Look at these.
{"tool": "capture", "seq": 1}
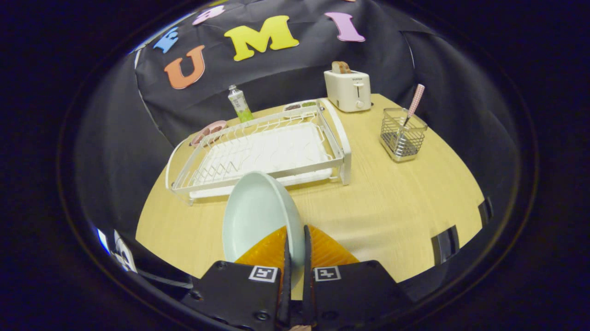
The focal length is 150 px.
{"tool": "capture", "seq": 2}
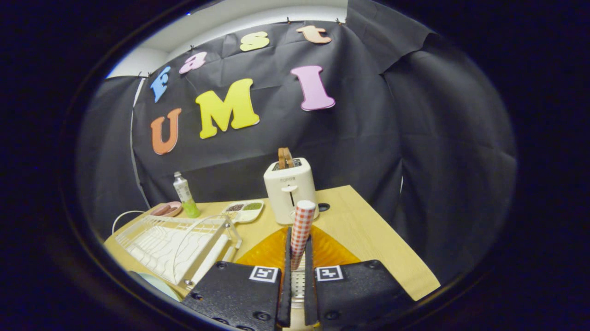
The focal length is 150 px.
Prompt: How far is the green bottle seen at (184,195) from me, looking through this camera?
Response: Roughly 0.433 m from the viewpoint.

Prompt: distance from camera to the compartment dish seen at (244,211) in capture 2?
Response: About 0.475 m.

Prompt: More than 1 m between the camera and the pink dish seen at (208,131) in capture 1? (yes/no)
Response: no

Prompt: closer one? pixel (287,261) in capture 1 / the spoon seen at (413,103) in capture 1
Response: That would be pixel (287,261) in capture 1.

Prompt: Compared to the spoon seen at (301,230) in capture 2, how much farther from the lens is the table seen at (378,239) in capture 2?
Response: by 0.140 m

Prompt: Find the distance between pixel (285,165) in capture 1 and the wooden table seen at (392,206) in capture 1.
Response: Estimated: 0.247 m.

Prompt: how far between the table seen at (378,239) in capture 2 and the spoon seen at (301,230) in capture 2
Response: It's about 0.239 m.

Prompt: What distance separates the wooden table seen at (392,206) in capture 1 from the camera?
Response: That's 0.218 m.

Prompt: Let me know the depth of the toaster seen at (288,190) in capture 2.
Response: I'd say 0.330 m.

